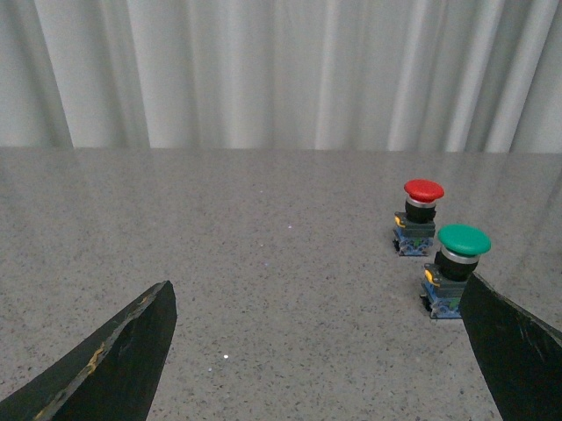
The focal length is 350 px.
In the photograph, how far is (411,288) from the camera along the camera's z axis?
32.8 centimetres

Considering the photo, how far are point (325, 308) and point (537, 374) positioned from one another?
9.29 inches

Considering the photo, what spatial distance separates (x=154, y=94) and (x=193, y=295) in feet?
1.44

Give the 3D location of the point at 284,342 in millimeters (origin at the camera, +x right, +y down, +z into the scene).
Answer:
(3, 98, 271)

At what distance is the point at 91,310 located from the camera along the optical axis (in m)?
0.30

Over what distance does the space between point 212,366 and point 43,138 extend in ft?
2.10

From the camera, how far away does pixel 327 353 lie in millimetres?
263

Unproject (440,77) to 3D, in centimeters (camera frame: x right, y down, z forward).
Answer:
(28.8, -24.9, 62.8)

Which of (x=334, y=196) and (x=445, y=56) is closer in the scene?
(x=334, y=196)

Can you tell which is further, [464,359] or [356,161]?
[356,161]

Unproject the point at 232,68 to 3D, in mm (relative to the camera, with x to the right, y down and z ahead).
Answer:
(-83, -252, 599)

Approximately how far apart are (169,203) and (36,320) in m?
0.22

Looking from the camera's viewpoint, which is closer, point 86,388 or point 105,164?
point 86,388

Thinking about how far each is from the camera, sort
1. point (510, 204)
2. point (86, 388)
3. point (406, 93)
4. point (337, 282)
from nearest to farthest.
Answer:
point (86, 388) → point (337, 282) → point (510, 204) → point (406, 93)

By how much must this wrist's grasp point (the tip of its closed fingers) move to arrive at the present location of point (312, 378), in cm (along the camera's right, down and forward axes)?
(1.3, 9.3, 14.2)

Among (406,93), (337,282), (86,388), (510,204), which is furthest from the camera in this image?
(406,93)

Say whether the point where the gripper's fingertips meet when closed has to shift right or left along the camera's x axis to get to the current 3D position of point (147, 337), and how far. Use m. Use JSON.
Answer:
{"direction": "left", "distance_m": 0.040}

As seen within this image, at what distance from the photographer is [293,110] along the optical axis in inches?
25.41

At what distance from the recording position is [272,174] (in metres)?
0.57

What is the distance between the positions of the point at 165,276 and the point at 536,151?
0.72 meters

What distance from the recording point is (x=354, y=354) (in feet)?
0.86

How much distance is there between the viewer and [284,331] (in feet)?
0.92

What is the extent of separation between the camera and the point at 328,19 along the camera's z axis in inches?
22.32

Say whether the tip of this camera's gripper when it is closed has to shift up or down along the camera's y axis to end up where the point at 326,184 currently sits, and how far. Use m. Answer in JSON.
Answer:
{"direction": "up", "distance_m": 0.069}

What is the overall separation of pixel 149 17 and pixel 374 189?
45.2 cm

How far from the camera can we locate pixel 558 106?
630mm

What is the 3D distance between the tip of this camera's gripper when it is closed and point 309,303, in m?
0.21
